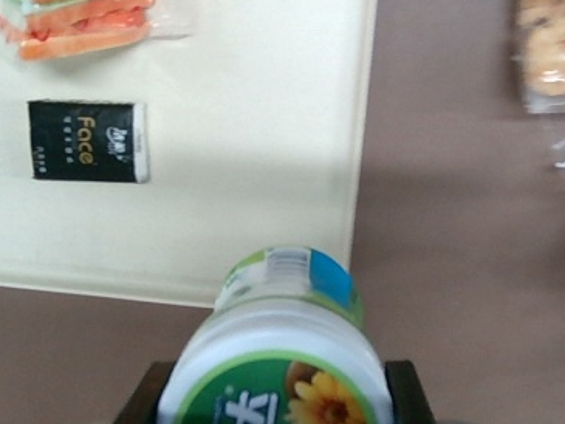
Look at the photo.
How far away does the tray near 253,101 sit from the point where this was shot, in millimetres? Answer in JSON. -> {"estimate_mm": 415}
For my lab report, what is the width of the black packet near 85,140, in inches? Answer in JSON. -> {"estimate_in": 2.1}
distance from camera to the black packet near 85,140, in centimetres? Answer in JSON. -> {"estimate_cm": 39.5}
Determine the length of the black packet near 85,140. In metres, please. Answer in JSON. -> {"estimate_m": 0.074}
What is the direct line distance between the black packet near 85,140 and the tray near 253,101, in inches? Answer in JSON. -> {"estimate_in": 4.5}
